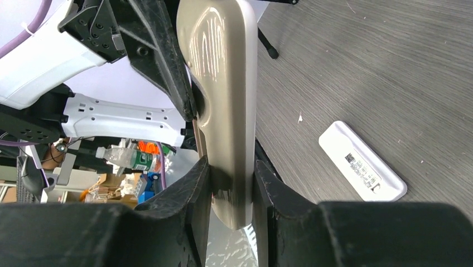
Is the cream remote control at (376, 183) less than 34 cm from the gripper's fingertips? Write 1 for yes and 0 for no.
1
